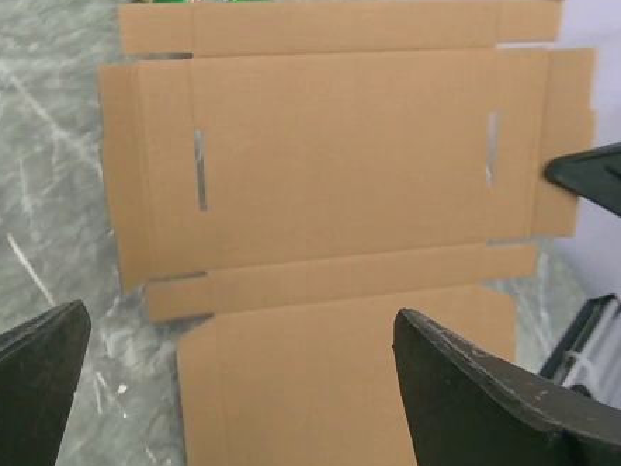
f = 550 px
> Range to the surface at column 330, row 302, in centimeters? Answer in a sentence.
From the viewpoint of this photo, the surface at column 330, row 302 is 37.2 centimeters away.
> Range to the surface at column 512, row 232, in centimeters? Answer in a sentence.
From the viewpoint of this photo, the surface at column 512, row 232 is 39.6 centimeters away.
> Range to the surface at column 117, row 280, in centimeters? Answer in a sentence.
From the viewpoint of this photo, the surface at column 117, row 280 is 40.6 centimeters away.
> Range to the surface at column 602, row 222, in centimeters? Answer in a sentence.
From the viewpoint of this photo, the surface at column 602, row 222 is 76.5 centimeters away.
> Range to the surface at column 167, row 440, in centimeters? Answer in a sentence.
From the viewpoint of this photo, the surface at column 167, row 440 is 38.1 centimeters away.
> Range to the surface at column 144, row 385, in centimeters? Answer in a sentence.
From the viewpoint of this photo, the surface at column 144, row 385 is 38.6 centimeters away.
